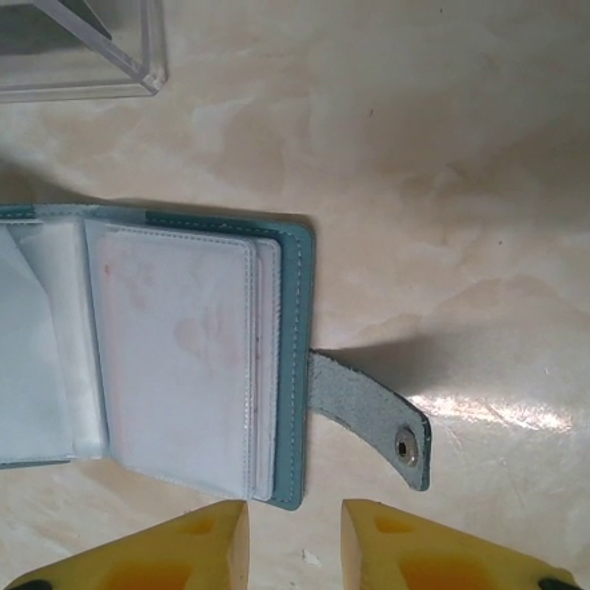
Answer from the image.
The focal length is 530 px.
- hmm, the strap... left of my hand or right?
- Right
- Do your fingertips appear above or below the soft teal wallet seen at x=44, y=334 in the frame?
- Below
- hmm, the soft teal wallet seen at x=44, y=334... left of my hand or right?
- Left
